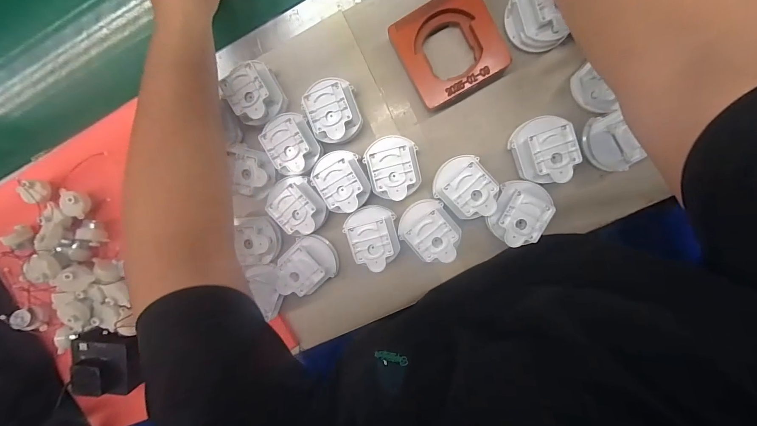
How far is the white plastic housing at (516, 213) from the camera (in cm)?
35.7
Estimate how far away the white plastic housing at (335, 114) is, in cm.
36.9
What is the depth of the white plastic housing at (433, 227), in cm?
36.9
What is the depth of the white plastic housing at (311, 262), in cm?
38.7
